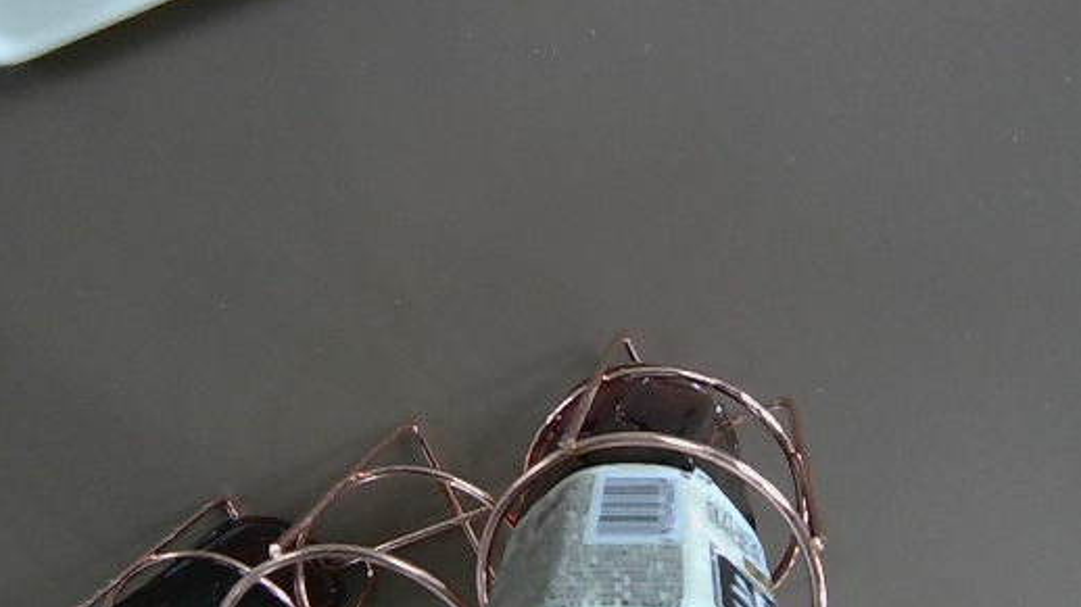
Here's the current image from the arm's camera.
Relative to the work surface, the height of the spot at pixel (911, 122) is 0 mm.
